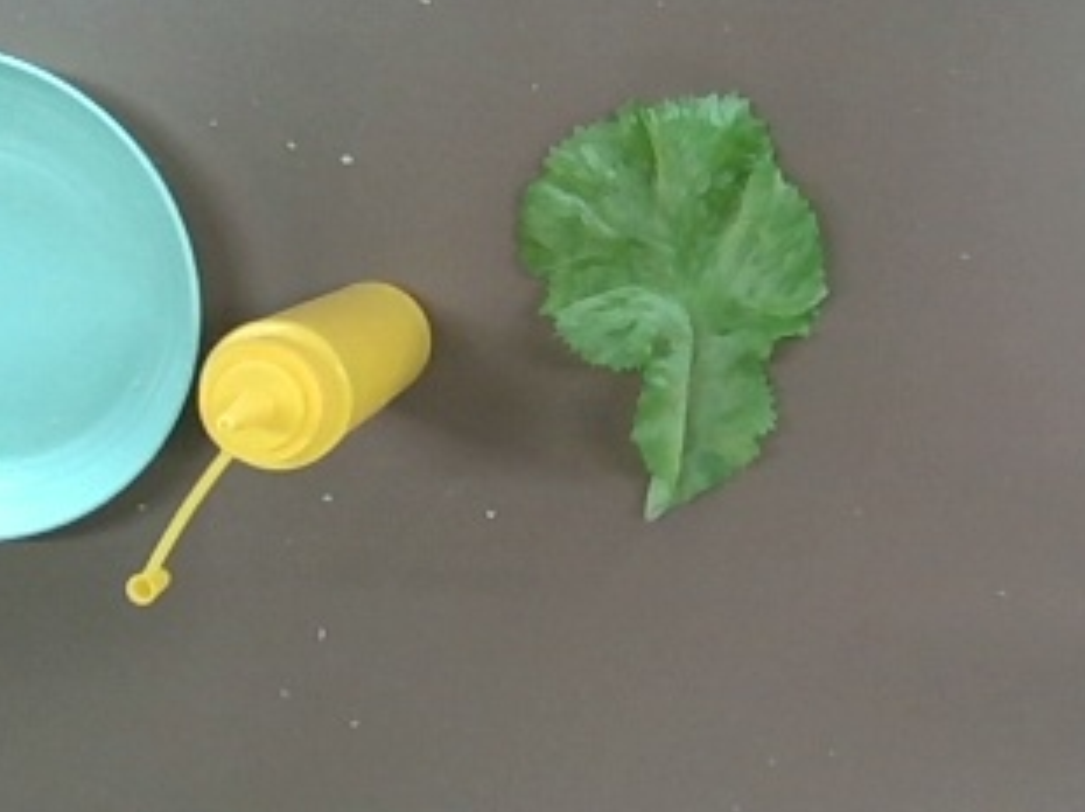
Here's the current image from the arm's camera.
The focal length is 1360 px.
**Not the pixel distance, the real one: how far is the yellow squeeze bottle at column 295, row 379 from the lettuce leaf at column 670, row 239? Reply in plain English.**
Straight-line distance, the yellow squeeze bottle at column 295, row 379 to the lettuce leaf at column 670, row 239: 18.2 cm.

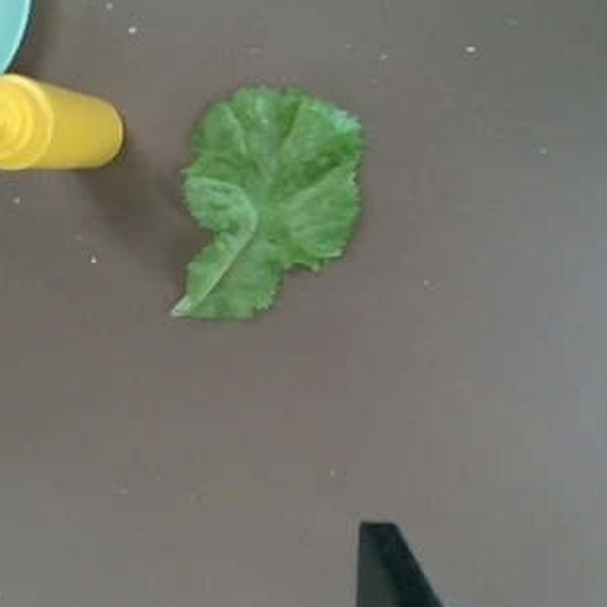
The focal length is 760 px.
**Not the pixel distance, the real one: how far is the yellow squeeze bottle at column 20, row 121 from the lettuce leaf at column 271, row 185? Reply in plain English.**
Straight-line distance, the yellow squeeze bottle at column 20, row 121 to the lettuce leaf at column 271, row 185: 18.2 cm.

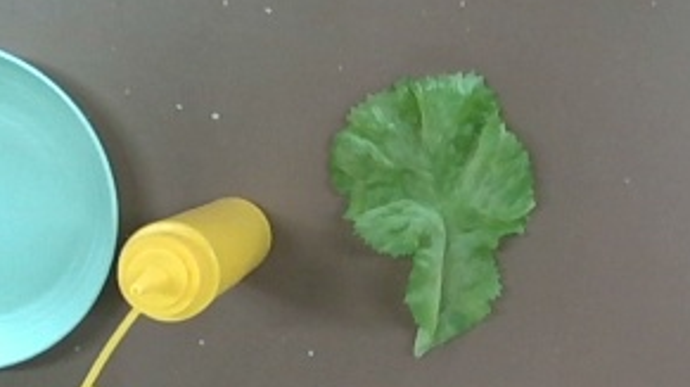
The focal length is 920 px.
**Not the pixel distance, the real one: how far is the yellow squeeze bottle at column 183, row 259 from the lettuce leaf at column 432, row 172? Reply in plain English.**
Straight-line distance, the yellow squeeze bottle at column 183, row 259 to the lettuce leaf at column 432, row 172: 18.2 cm.

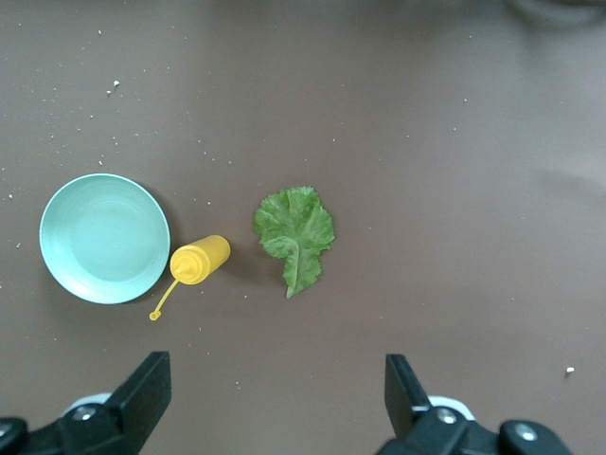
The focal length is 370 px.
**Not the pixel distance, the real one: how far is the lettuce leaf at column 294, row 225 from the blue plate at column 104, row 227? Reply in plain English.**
Straight-line distance, the lettuce leaf at column 294, row 225 to the blue plate at column 104, row 227: 29.6 cm.

